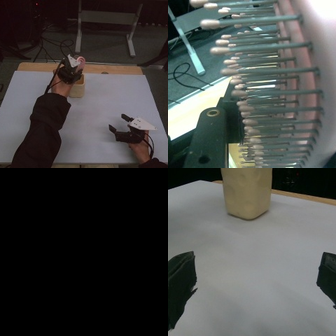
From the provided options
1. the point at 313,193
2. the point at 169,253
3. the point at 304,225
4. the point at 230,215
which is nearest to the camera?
the point at 169,253

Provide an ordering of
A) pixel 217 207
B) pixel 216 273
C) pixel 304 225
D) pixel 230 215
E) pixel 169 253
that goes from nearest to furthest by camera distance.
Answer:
pixel 216 273 < pixel 169 253 < pixel 304 225 < pixel 230 215 < pixel 217 207

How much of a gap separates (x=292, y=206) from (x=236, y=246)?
0.661ft

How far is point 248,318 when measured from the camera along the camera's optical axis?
0.156 m

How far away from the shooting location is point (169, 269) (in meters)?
0.070

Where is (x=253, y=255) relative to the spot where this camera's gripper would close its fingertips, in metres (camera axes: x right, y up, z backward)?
(0.000, 0.002, -0.123)

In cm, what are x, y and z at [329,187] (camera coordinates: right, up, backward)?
(72.8, 61.4, -148.7)

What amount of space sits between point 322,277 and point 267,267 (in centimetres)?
12.3

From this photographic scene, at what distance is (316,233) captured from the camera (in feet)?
0.921

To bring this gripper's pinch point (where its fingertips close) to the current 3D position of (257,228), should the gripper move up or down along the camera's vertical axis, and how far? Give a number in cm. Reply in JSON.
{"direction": "up", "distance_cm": 5.2}

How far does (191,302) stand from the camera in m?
0.172

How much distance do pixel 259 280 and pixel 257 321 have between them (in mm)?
55

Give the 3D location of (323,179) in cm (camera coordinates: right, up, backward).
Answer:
(67.7, 68.8, -148.7)

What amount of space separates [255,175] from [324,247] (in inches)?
6.67

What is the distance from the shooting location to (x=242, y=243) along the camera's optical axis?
0.860 ft

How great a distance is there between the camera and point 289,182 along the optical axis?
1749 mm

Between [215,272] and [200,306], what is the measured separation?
2.06 inches

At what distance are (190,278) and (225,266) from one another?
0.133 m

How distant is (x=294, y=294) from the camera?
18.0cm

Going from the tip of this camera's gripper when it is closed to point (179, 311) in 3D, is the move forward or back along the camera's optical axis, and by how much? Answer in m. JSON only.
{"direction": "back", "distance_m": 0.040}

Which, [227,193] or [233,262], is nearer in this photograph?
[233,262]

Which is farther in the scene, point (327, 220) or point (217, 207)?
point (217, 207)

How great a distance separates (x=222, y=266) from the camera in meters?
0.217

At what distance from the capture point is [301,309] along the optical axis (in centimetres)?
16.5

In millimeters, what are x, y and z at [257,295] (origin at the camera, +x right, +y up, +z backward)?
(6, -51, -178)

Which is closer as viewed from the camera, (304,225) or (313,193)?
(304,225)

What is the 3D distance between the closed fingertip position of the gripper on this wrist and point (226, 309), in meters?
0.082
